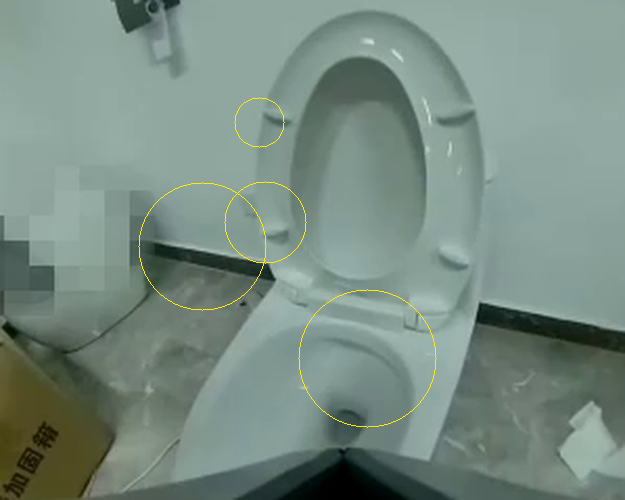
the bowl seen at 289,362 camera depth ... 58 centimeters
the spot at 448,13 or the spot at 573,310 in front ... the spot at 448,13
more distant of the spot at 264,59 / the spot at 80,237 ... the spot at 80,237
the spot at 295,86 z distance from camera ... 44 centimeters
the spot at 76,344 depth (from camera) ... 112 centimeters
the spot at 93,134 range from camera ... 128 centimeters
